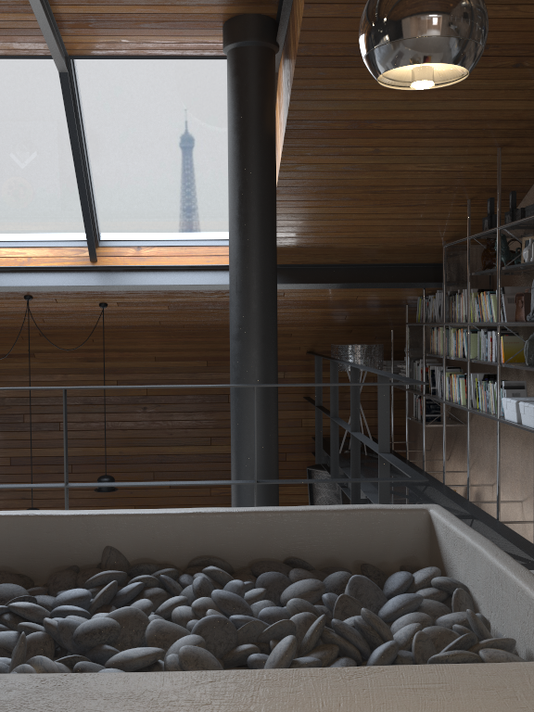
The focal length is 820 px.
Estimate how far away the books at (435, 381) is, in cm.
670.2
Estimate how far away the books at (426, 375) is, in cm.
718.3
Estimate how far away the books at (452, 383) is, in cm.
635.5
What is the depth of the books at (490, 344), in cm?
548.1
